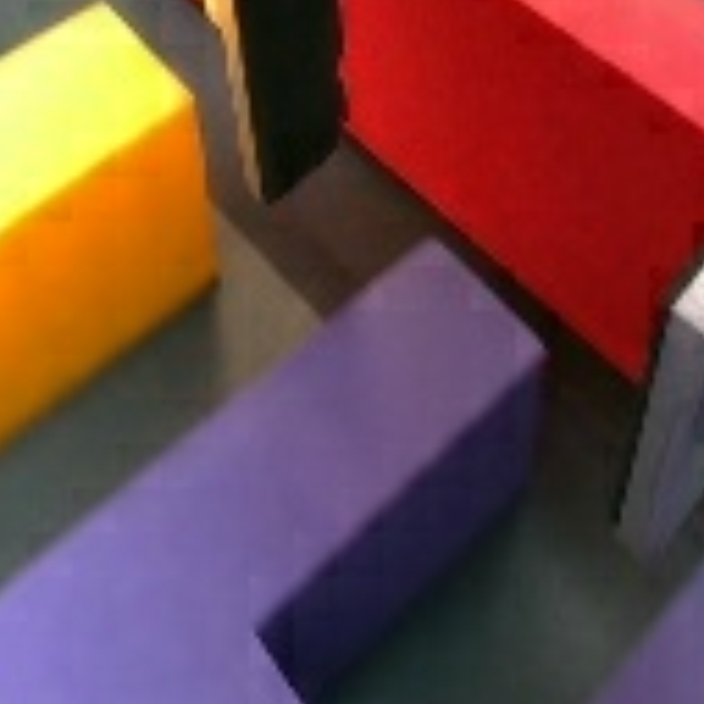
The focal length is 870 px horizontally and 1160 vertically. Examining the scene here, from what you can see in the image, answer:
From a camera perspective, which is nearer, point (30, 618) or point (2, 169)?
point (30, 618)

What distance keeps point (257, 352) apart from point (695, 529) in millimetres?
98

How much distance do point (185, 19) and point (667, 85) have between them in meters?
0.161

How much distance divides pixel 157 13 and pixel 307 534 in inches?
6.79

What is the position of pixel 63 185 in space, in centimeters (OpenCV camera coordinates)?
(-5.5, -2.3, 17.3)

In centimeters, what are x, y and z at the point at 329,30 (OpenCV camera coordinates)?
(-0.3, -4.1, 15.5)

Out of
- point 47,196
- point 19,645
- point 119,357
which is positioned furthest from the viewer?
point 119,357

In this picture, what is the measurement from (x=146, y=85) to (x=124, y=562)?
84 mm

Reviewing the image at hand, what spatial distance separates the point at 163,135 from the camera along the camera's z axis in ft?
0.602

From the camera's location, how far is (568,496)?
0.568 ft

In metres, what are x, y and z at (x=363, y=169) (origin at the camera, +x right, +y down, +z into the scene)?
(0.003, -0.035, 0.229)

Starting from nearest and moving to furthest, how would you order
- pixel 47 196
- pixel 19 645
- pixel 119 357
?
pixel 19 645 < pixel 47 196 < pixel 119 357

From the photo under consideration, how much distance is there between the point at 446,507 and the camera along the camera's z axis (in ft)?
0.505

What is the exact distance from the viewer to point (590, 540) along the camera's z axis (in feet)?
0.548

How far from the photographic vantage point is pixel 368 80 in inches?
8.54

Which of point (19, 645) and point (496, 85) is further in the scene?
point (496, 85)

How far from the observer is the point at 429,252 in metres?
0.168

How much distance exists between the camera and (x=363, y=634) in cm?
15.4

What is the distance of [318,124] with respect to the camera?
0.532ft

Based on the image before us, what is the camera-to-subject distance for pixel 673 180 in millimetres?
154

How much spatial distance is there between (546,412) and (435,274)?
0.126ft

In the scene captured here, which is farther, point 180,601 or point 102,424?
point 102,424

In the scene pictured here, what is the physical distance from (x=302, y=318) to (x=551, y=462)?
6.3 centimetres
